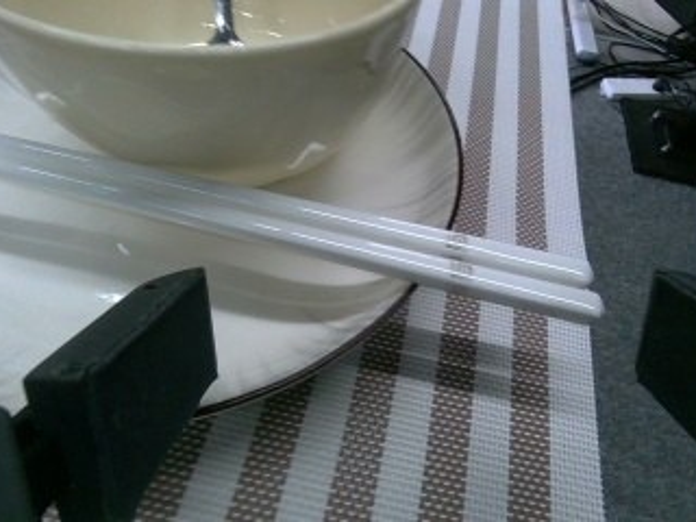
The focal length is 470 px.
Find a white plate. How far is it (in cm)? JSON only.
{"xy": [35, 257], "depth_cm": 13.5}
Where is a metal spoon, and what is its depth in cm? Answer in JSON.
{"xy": [225, 27], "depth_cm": 15.7}
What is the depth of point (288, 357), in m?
0.12
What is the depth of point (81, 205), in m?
0.15
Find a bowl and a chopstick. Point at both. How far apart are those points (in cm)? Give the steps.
Bowl: pixel (231, 114), depth ≈ 10.6 cm
Chopstick: pixel (531, 279), depth ≈ 11.8 cm
Gap in the image plane ≈ 8.0 cm
Depth gap = 11.8 - 10.6 = 1.2 cm
Total distance = √(gap in the image plane² + depth gap²) = √(8.0² + 1.2²) = 8.1 cm
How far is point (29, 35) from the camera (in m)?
0.09
